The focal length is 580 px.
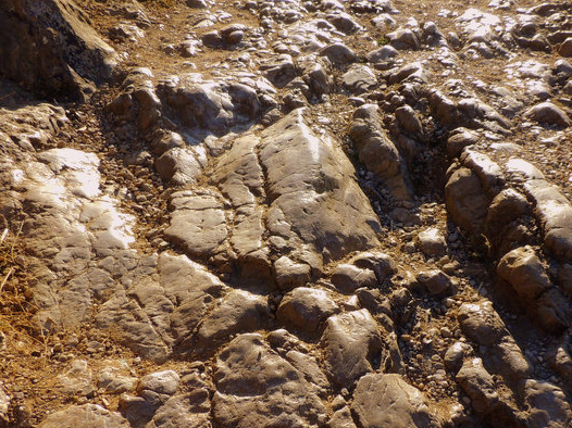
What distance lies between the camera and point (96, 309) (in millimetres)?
2660

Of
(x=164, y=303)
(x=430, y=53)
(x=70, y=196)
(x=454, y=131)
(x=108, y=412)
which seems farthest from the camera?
(x=430, y=53)

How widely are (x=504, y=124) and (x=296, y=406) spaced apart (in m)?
2.48

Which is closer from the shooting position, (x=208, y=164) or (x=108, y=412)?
(x=108, y=412)

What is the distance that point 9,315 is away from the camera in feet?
8.45

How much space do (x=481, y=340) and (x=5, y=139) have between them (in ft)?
8.90

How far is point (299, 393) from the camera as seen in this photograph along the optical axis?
7.55 ft

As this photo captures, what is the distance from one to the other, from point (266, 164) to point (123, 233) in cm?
90

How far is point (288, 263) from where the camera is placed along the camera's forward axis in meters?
2.77

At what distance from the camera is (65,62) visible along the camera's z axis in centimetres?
384

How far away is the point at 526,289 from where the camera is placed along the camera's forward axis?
112 inches

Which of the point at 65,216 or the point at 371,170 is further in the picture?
the point at 371,170

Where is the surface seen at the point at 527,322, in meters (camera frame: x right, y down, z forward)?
(1.21, 0.54, 2.85)

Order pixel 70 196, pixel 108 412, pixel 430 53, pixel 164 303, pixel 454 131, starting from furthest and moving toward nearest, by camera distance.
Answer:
1. pixel 430 53
2. pixel 454 131
3. pixel 70 196
4. pixel 164 303
5. pixel 108 412

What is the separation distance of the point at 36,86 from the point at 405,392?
285 cm

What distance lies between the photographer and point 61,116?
362 cm

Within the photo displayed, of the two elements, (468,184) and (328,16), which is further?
(328,16)

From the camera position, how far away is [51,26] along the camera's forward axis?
385cm

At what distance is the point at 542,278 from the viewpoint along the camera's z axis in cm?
284

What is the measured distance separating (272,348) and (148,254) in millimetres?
867

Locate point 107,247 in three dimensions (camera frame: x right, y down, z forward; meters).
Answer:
(-0.89, 0.17, 2.94)

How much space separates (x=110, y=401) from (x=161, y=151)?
1.68 metres

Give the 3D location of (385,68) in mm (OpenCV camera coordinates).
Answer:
(764, -1092, 4542)
